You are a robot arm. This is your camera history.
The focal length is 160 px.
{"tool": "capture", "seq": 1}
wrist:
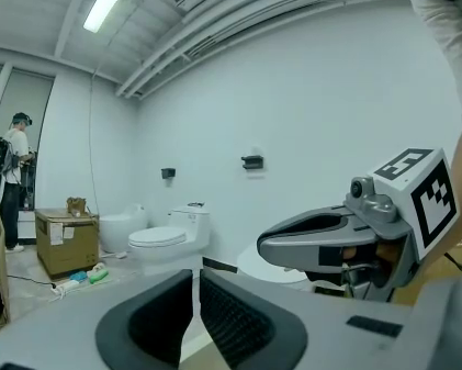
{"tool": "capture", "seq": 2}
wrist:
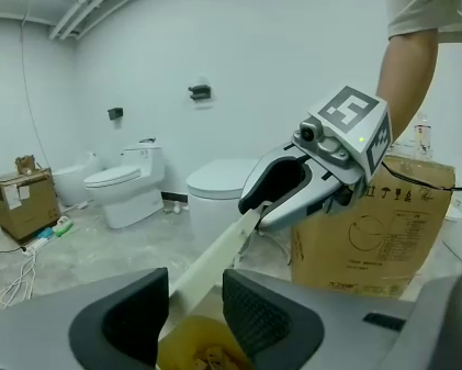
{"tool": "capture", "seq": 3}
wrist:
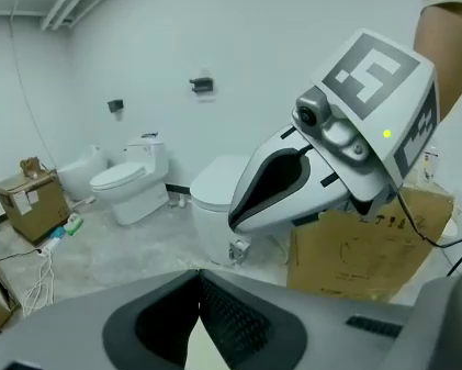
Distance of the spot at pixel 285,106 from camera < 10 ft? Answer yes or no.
Yes.
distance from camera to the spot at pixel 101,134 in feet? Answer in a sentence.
That's 6.4 ft.
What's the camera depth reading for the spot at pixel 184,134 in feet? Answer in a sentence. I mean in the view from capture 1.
I'd say 7.0 ft.
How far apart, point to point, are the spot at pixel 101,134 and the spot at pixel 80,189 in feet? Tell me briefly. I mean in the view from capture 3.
Close to 3.0 ft.
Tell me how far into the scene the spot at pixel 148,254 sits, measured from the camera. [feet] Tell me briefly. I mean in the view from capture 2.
3.1 ft from the camera.
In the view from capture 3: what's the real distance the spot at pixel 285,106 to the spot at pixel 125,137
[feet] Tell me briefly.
Around 6.2 ft, point to point.
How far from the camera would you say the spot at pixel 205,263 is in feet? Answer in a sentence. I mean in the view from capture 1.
It's 6.0 ft away.
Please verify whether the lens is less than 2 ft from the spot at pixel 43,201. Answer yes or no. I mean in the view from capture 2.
No.
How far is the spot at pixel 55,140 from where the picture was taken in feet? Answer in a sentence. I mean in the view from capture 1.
It's about 5.2 ft away.
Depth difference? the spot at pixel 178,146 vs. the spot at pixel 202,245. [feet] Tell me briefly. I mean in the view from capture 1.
2.2 ft farther.
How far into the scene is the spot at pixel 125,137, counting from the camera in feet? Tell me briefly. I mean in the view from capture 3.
About 6.1 ft.
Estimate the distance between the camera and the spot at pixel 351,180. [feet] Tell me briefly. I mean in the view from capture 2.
Around 0.5 ft.
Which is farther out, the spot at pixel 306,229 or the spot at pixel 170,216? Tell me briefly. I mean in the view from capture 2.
The spot at pixel 170,216, I'd say.
